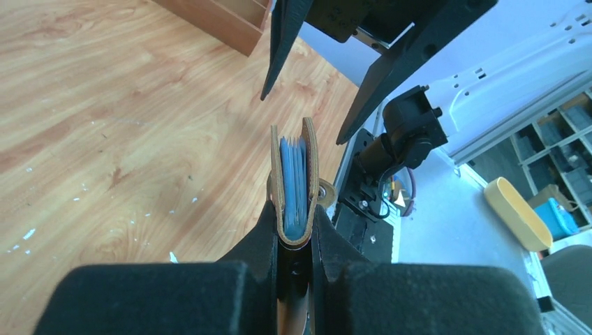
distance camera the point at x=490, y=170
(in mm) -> 3729 mm
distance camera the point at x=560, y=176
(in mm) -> 4220 mm
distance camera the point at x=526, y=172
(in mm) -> 4556 mm
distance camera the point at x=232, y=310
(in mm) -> 32 mm
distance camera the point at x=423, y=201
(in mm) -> 564 mm
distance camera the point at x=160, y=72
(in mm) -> 369 mm
